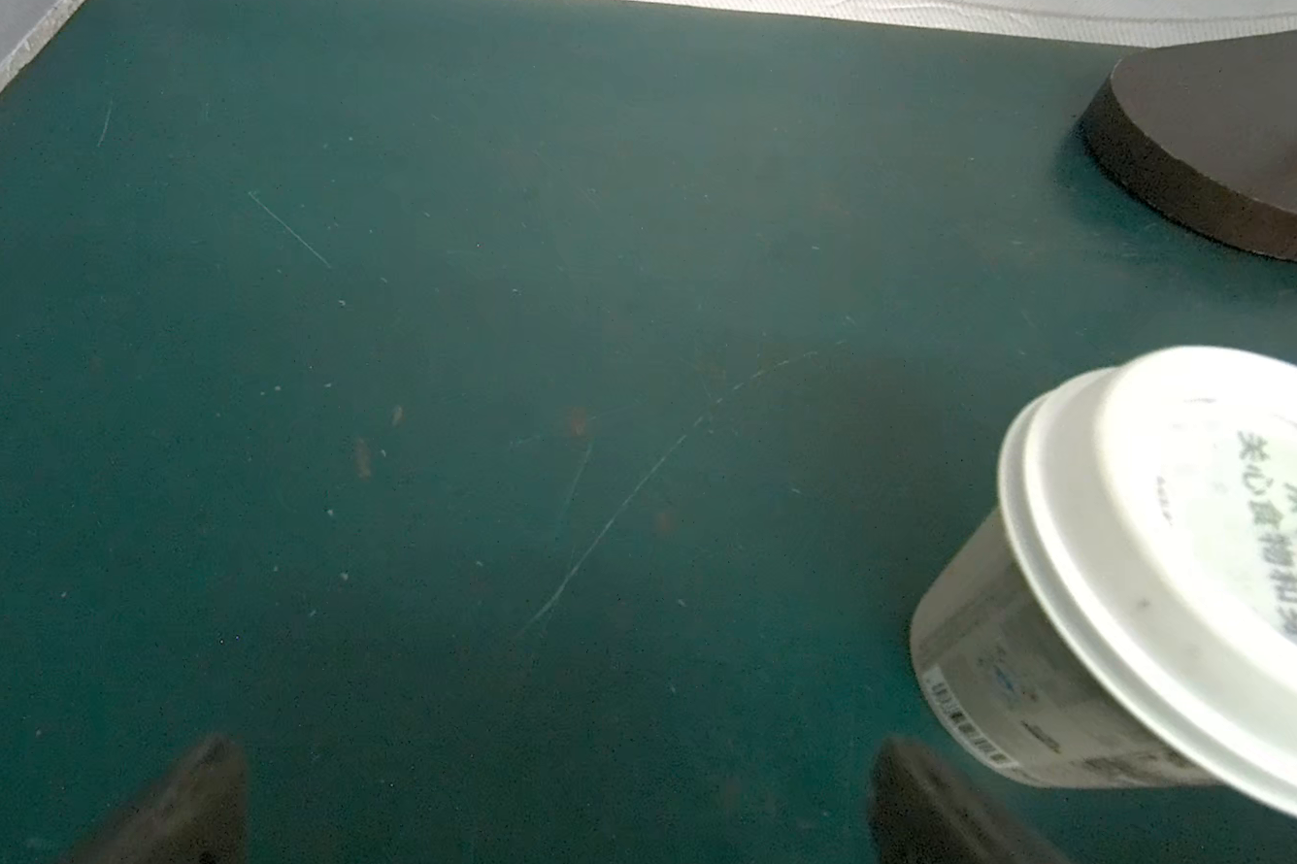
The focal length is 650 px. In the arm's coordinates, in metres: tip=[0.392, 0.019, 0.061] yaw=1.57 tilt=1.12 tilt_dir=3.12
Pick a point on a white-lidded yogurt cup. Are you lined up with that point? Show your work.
White-lidded yogurt cup: pixel (1221, 591)
Going straight down, the gripper lands at: (550, 830)
Offset right in the image ≈ 0.095 m
Offset up in the image ≈ 0.019 m
Image right, in the arm's axes = (cos(yaw), sin(yaw)) = (cos(1.57), sin(1.57)) = (0.001, 1.000)
Image up, in the arm's axes = (-sin(yaw), cos(yaw)) = (-1.000, 0.001)
Move = offset right × image right + offset up × image up = 0.095 × (0.001, 1.000) + 0.019 × (-1.000, 0.001) = (-0.019, 0.095) m
Target = tip + move = (0.392, 0.019) + (-0.019, 0.095) = (0.373, 0.114) m
Distance to move = √((-0.019)² + 0.095²) = 0.097 m
Lined up (within 0.02 m)? 0.097 ≥ 0.02, so no
